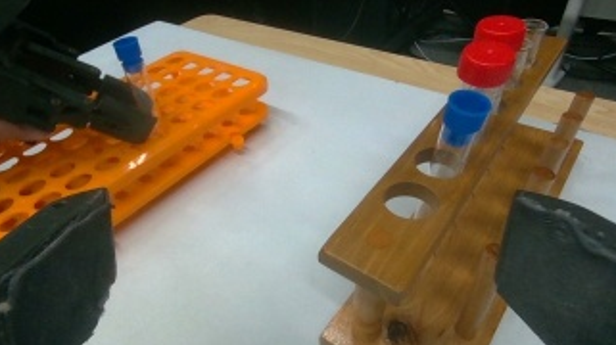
**Question:** The red cap at (488, 56) would fall on which page of a book spread, left or right, if the image is printed mirrored?
**Answer:** left

**Question:** If this photo were flipped top-to-bottom, on which side would the blue cap at (467, 110) appear, right or left?
**Answer:** right

